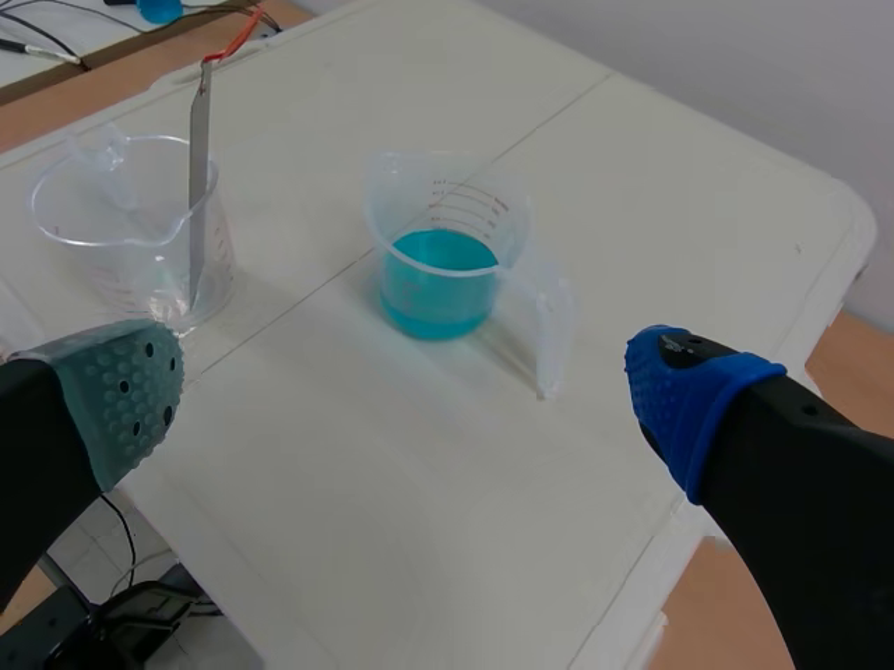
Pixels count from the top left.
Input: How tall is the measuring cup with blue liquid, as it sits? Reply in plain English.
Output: The measuring cup with blue liquid rises 0.08 m from the tabletop.
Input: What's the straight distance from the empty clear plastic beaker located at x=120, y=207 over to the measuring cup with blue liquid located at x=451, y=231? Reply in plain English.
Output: Going straight from the empty clear plastic beaker located at x=120, y=207 to the measuring cup with blue liquid located at x=451, y=231 covers 0.20 m.
